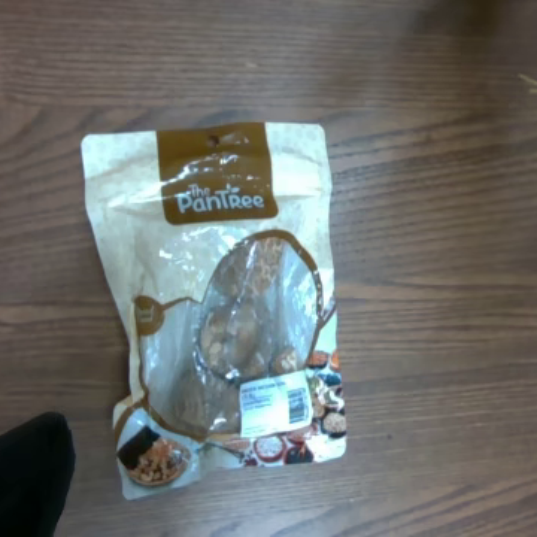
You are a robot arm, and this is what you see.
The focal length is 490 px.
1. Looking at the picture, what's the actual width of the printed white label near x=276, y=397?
4.6 cm.
